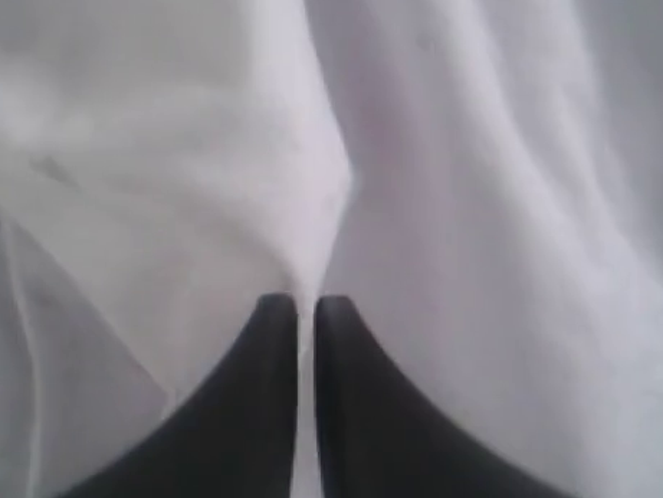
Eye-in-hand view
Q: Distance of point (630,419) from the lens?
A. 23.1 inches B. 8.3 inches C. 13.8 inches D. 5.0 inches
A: B
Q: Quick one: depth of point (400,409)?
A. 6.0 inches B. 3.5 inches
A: B
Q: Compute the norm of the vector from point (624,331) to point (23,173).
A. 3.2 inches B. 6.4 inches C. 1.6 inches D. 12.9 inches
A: B
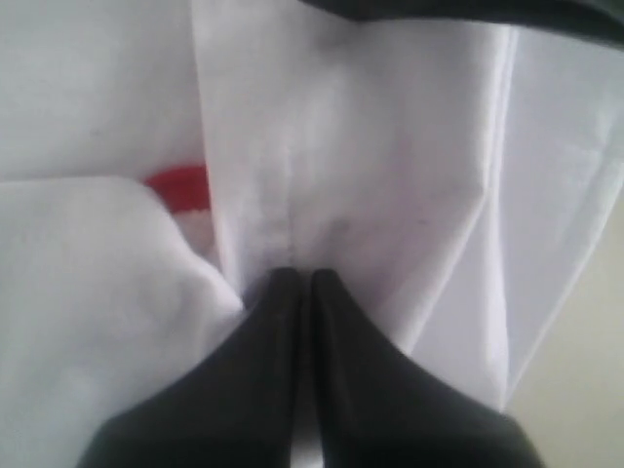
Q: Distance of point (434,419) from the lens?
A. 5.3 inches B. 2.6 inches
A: B
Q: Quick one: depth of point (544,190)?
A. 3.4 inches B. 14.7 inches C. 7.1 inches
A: C
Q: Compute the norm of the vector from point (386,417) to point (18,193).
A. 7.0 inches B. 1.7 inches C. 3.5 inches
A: C
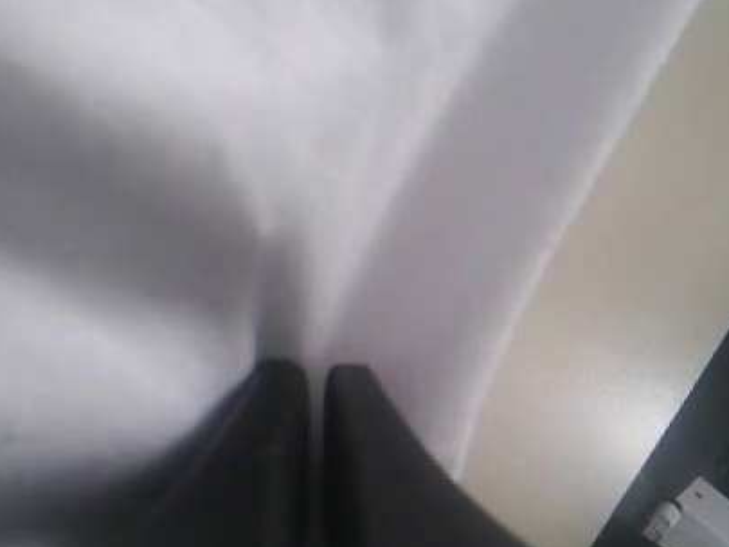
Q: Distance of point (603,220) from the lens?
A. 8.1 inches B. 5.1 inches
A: A
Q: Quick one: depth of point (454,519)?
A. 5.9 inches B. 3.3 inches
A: B
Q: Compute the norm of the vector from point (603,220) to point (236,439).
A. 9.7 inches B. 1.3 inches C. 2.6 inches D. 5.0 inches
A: D
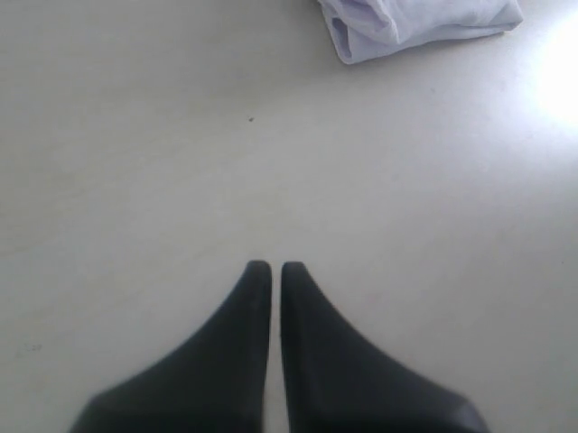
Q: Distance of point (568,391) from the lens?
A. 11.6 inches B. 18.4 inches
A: A
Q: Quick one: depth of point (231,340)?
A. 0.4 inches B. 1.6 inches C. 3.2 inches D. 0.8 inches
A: C
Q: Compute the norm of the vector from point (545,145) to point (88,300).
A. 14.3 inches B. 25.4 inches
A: A
